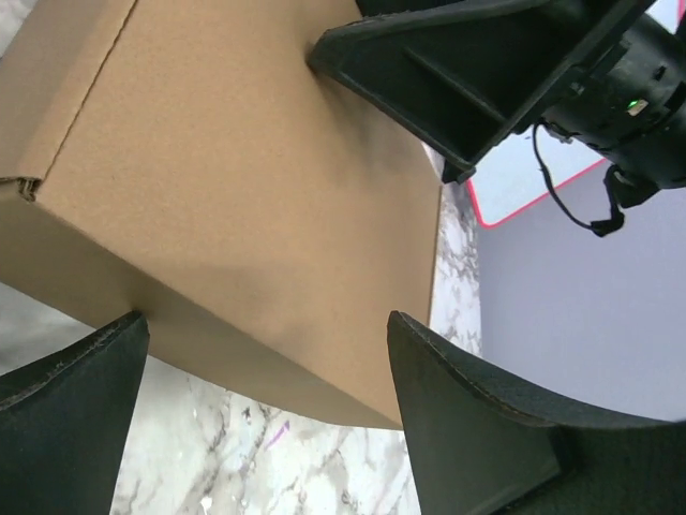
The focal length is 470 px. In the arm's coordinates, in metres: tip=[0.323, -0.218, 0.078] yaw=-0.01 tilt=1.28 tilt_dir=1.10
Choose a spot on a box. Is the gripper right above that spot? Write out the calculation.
Box: pixel (165, 179)
Going straight down, the gripper lands at: (251, 322)
Offset right in the image ≈ -0.039 m
Offset up in the image ≈ 0.037 m
Image right, in the arm's axes = (cos(yaw), sin(yaw)) = (cos(-0.01), sin(-0.01)) = (1.000, -0.010)
Image up, in the arm's axes = (-sin(yaw), cos(yaw)) = (0.010, 1.000)
Move = offset right · image right + offset up · image up = -0.039 · (1.000, -0.010) + 0.037 · (0.010, 1.000) = (-0.039, 0.037) m
Target = tip + move = (0.323, -0.218) + (-0.039, 0.037) = (0.284, -0.181) m
Distance to move = √((-0.039)² + 0.037²) = 0.054 m
Lined up (within 0.02 m)? 0.054 ≥ 0.02, so no
